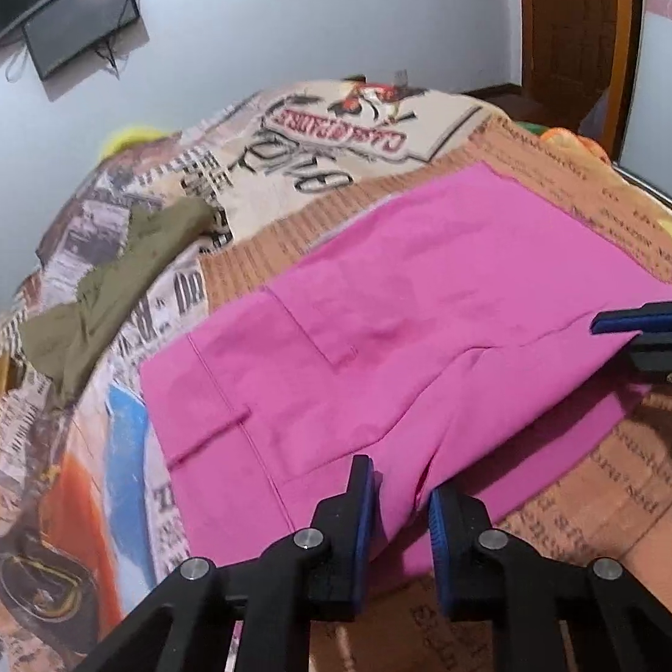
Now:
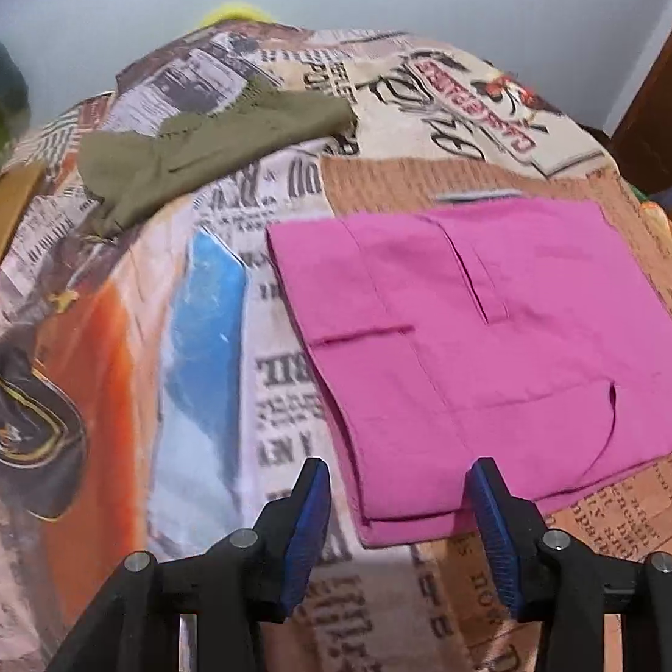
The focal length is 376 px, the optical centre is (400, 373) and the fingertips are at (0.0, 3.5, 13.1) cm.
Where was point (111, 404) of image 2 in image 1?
[100, 552]
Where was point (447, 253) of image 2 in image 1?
[279, 316]
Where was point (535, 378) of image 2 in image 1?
[387, 405]
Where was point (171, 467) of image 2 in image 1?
[128, 598]
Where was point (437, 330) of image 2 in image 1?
[277, 402]
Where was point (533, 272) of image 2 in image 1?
[401, 279]
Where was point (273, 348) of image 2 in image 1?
[163, 477]
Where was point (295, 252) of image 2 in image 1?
[155, 384]
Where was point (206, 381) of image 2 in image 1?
[128, 520]
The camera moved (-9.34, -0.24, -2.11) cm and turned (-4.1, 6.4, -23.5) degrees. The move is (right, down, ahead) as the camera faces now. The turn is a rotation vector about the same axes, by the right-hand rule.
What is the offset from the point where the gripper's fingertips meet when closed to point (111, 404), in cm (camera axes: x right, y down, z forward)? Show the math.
Same point in image 1: (100, 552)
Lens distortion: too large to triangulate
Depth by eye: about 18.6 cm
Right of the camera: about -18.4 cm
Down from the camera: about 1.9 cm
From the fingertips = (right, down, depth) - fingertips = (-18.4, 1.9, 18.6) - (0.0, 3.5, 13.1) = (-18.4, -1.6, 5.5) cm
Is that point where the fingertips would close? no
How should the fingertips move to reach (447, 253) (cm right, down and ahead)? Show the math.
Same point in image 1: (279, 316)
Lens distortion: small
Without the rotation = (279, 316) rotated by (4.1, -6.4, 23.5) degrees = (270, 231)
Parallax in x = 270 - 447 = -177 px
Pixels from centre = 270 - 400 = -130 px
Depth = (focal length * move right - pixels from centre * move ahead) / parallax = (376 * (-9.34) - (-130) * (-2.11)) / (-177) = (-3511.84 - 274.3) / (-177) = -3786.14 / (-177) = 21.4 cm
Right of the camera: about 2.8 cm
Down from the camera: about -7.2 cm
From the fingertips = (right, down, depth) - fingertips = (2.8, -7.2, 21.4) - (0.0, 3.5, 13.1) = (2.8, -10.7, 8.3) cm
Is that point where the fingertips would close? no
